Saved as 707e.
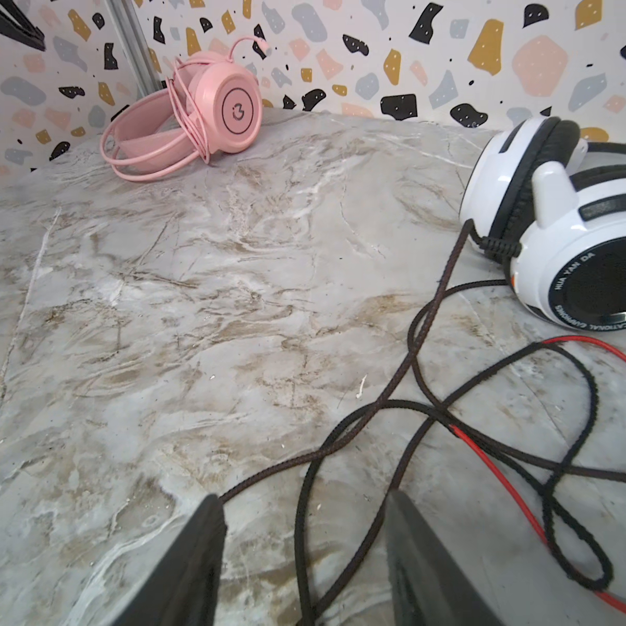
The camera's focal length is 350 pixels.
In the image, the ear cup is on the right.
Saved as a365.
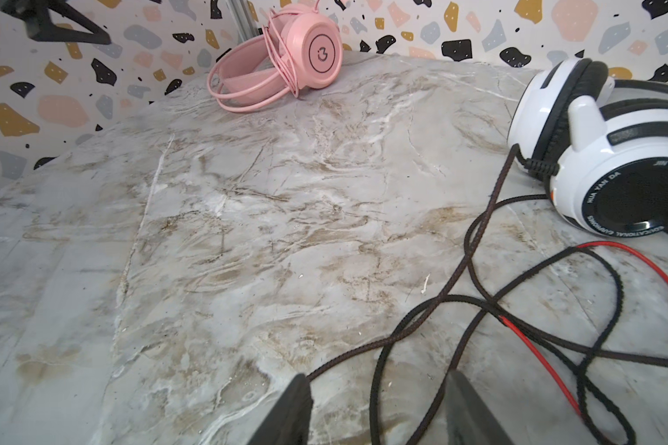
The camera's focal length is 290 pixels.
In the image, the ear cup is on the right.
